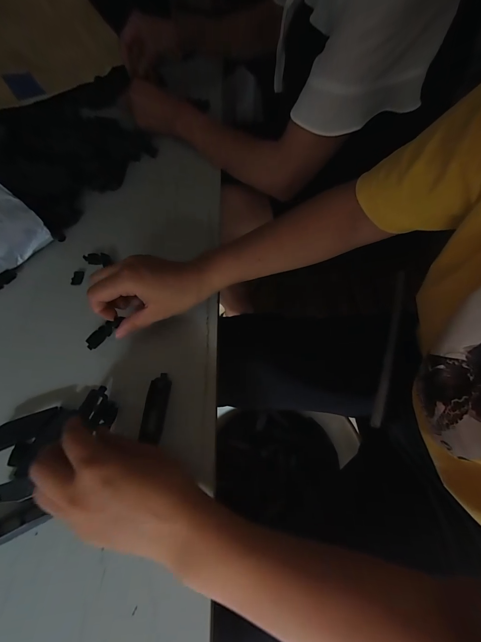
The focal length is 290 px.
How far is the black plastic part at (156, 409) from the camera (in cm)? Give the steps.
Edge pixels: (163, 373), (148, 444)
Physical size ≈ 7.3 cm
Size in pixels = sqrt((163 - 148)^2 + (444 - 373)^2) = 73 px
Depth = focal length * physical size / size in pixels = 290 * 7.3 / 73 = 29.0 cm
